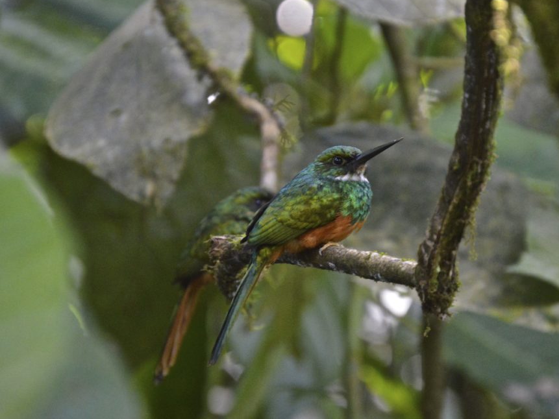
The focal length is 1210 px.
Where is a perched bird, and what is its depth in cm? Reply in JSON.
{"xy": [306, 216], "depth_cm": 83.3}
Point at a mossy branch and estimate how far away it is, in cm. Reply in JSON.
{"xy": [315, 259], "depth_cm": 77.9}
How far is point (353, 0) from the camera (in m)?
1.049
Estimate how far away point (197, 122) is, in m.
0.895
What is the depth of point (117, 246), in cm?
107.2
